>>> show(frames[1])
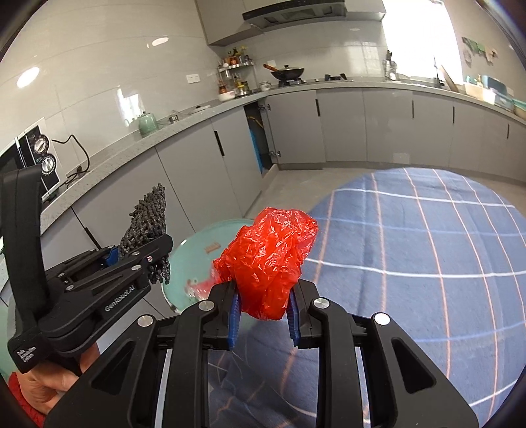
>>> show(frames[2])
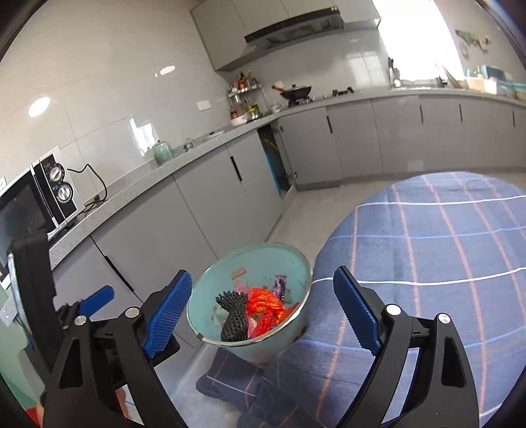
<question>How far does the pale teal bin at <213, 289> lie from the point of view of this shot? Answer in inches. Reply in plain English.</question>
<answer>I'd estimate 15.3 inches.</answer>
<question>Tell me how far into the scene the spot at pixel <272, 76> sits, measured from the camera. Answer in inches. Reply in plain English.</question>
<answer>It's 73.3 inches away.</answer>
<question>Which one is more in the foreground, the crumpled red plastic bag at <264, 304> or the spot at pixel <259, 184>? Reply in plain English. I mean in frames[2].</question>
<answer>The crumpled red plastic bag at <264, 304>, I think.</answer>
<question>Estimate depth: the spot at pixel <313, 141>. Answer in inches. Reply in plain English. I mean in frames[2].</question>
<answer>The spot at pixel <313, 141> sits about 63.7 inches away.</answer>
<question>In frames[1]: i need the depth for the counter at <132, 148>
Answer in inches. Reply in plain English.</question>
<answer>The counter at <132, 148> sits about 21.9 inches away.</answer>
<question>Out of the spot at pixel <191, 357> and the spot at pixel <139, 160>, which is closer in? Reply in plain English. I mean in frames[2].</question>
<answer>The spot at pixel <191, 357> is closer.</answer>
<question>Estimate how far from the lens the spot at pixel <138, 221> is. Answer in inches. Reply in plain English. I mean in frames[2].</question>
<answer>The camera is 23.2 inches from the spot at pixel <138, 221>.</answer>
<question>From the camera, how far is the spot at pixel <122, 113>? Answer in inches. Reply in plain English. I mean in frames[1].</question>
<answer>37.6 inches or so.</answer>
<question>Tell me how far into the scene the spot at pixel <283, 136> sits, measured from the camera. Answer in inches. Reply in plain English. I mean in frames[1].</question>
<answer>Its depth is about 67.3 inches.</answer>
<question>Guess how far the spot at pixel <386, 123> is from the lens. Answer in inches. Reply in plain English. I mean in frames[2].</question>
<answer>I'd estimate 49.7 inches.</answer>
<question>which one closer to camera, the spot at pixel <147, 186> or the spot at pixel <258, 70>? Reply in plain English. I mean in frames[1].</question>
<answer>The closer one is the spot at pixel <147, 186>.</answer>
